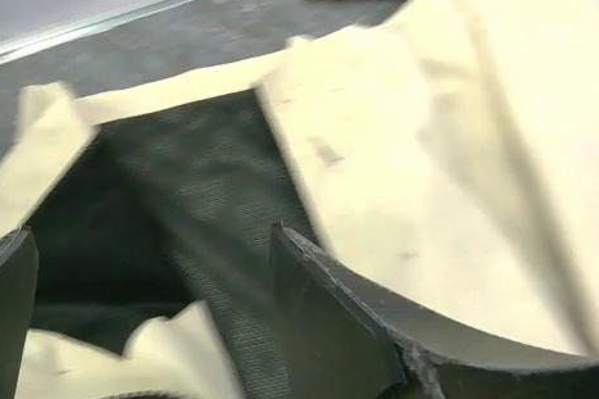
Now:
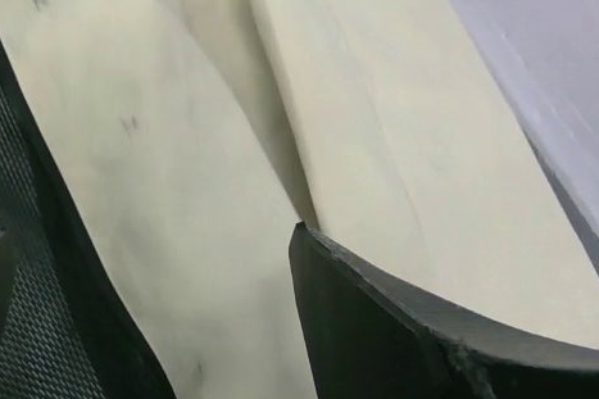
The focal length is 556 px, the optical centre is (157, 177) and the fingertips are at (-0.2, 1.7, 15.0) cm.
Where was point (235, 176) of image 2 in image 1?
[504, 304]
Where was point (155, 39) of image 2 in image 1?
[427, 188]
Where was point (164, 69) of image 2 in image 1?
[434, 213]
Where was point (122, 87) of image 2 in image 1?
[398, 227]
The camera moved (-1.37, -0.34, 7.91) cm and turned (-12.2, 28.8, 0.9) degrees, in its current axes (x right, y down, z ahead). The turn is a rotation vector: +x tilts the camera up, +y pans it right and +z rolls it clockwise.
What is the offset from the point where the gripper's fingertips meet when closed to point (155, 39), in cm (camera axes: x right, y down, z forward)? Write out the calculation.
In image 1: (427, 188)
Lens distortion: small
With the camera's turn undone = (427, 188) rotated by (12.2, -28.8, -0.9) degrees = (129, 69)
Parallax in y = 69 - 39 = 30 px
Pixels from centre = 69 - 177 = -108 px
Depth = (focal length × move down - pixels from centre × move ahead) / parallax = (556 × (-0.34) - (-108) × 7.91) / 30 = (-189.04 - (-854.28)) / 30 = 665.24 / 30 = 22.2 cm
Right of the camera = (x - centre x) × depth / focal length = (155 - 157) × 22.2 / 556 = -0.1 cm
Down from the camera = (y - centre y) × depth / focal length = (39 - 177) × 22.2 / 556 = -5.5 cm
From the fingertips = (right, down, depth) - fingertips = (-0.1, -5.5, 22.2) - (-0.2, 1.7, 15.0) = (0.1, -7.2, 7.2) cm
Between the fingers? no
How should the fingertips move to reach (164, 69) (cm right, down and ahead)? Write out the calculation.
In image 1: (434, 213)
Lens distortion: small, but the point shifts too little to triangulate reliably
Depth ≈ 21.1 cm
Right of the camera = (x - centre x) × depth / focal length = (164 - 157) × 21.1 / 556 = 0.3 cm
Down from the camera = (y - centre y) × depth / focal length = (69 - 177) × 21.1 / 556 = -4.1 cm
From the fingertips = (right, down, depth) - fingertips = (0.3, -4.1, 21.1) - (-0.2, 1.7, 15.0) = (0.5, -5.8, 6.1) cm
Between the fingers? no
